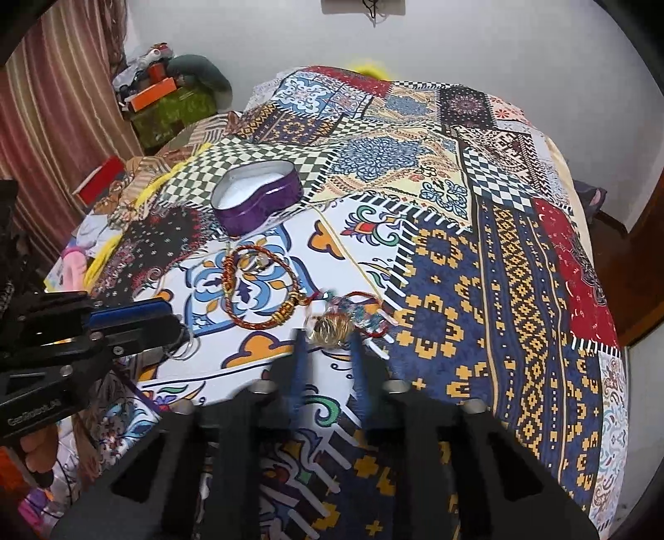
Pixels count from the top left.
Q: Estimate how far point (x=416, y=408) lies from point (x=500, y=365) in the physical scene.
A: 0.079 metres.
Q: Determine the additional camera distance of point (x=347, y=305) over point (x=426, y=408).
A: 0.078 metres.
Q: How far into the scene is point (x=500, y=365), counting from the camera?
A: 0.108 metres.
Q: camera to point (x=416, y=408) distance pls
A: 0.066 metres.
Q: Straight-line distance, point (x=426, y=408) to point (x=347, y=305)?
A: 0.083 metres.
